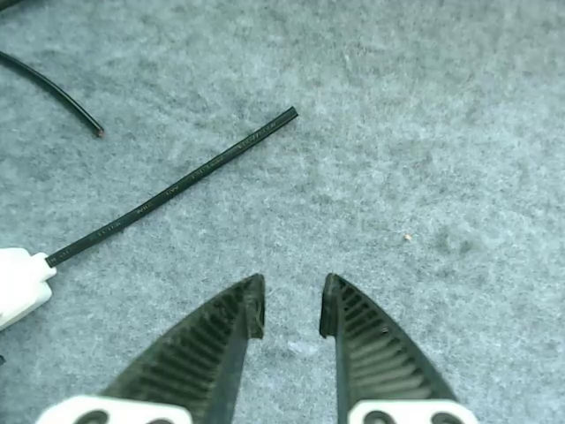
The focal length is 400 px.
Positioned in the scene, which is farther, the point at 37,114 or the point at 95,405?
the point at 37,114

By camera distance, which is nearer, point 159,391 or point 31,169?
point 159,391

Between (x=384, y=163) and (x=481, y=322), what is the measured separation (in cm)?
8.9

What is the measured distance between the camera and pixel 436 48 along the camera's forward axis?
0.198 m

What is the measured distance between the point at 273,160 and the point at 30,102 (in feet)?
0.374

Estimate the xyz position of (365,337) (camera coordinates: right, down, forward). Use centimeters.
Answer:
(1.7, 3.0, 9.5)

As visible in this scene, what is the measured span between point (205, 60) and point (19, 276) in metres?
0.125

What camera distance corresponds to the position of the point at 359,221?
19.0 centimetres

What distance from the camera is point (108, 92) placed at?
18.6 cm

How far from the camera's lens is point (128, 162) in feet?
0.607

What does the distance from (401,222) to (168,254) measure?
0.111 metres

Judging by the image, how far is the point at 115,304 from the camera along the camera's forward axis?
0.182 m

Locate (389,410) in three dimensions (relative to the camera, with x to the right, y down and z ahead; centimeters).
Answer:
(1.8, 3.7, 7.4)

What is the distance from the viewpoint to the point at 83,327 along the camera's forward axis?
18.0cm

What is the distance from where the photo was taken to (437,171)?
0.195m

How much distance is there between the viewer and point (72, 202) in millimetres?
183

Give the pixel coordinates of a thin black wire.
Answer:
(177, 189)
